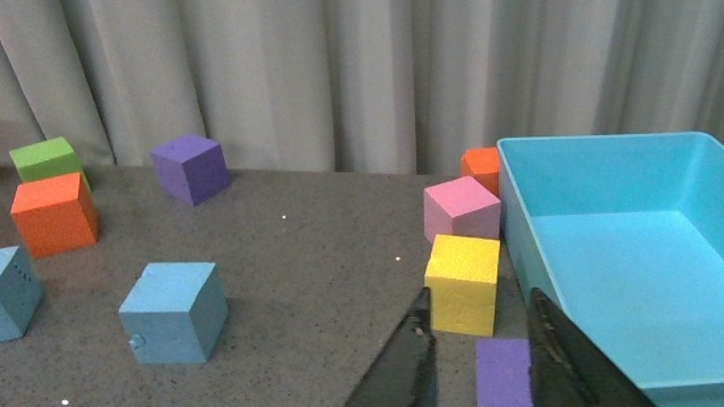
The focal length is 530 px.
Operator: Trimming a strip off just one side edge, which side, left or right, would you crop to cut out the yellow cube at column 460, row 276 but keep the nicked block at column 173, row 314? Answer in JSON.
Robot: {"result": "right"}
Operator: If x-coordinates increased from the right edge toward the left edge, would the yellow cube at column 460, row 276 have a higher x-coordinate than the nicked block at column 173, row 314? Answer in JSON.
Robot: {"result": "no"}
